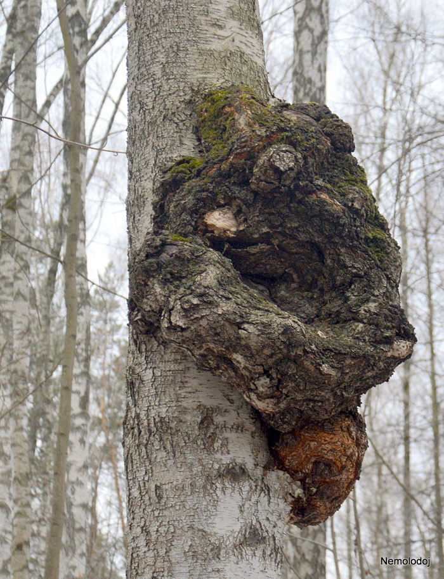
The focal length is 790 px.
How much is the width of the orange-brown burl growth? 0.5 ft
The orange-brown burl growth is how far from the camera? 4.4 ft
